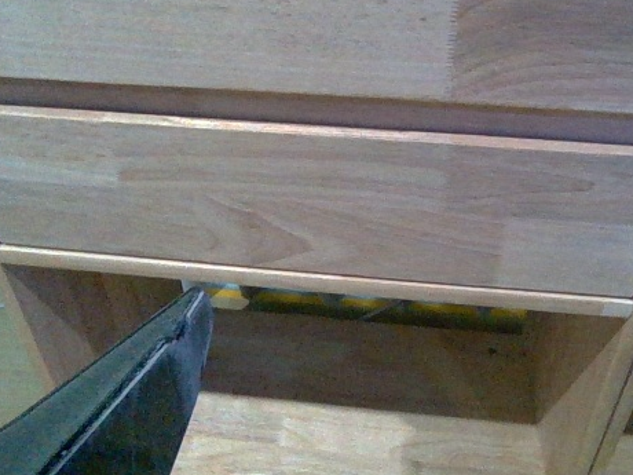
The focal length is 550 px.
- Moving forward 6 inches along where it's aimed, does the hand stay short of the plain drawer fronts?
- yes
- Operator question: is the plain drawer fronts to the gripper's left in this view?
- yes
